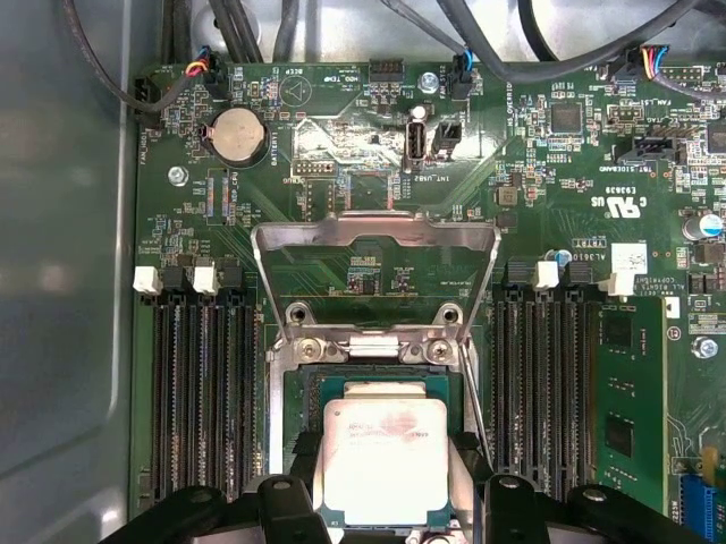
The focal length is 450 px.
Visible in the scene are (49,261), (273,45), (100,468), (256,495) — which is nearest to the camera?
(256,495)

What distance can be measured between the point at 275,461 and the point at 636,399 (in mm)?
122

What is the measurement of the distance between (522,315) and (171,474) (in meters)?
0.140

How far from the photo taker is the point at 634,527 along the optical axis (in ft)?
0.306

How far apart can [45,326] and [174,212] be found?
60mm

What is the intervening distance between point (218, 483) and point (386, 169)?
0.131 meters

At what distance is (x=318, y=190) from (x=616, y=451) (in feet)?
0.443

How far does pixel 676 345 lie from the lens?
0.163 m

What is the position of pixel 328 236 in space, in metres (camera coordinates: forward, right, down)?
(0.167, -0.012, -0.015)

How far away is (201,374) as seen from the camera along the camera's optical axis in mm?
165

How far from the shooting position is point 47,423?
0.416 ft

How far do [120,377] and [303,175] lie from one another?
0.100 metres

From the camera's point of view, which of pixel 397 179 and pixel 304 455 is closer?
pixel 304 455

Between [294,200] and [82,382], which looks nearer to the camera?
[82,382]

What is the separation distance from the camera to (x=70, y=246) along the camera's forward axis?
0.137 m

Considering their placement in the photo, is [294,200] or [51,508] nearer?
[51,508]

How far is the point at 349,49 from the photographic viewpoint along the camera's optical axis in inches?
7.28

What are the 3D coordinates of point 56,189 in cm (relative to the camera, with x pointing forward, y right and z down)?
(13.1, -8.9, -2.6)

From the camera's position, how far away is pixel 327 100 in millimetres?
170

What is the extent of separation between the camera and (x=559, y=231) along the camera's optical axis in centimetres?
16.6

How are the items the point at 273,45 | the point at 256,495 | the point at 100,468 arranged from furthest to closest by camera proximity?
the point at 273,45
the point at 100,468
the point at 256,495

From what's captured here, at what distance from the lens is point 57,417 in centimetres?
13.1

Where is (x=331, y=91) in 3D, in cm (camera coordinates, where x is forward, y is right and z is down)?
(17.0, -1.1, -7.1)
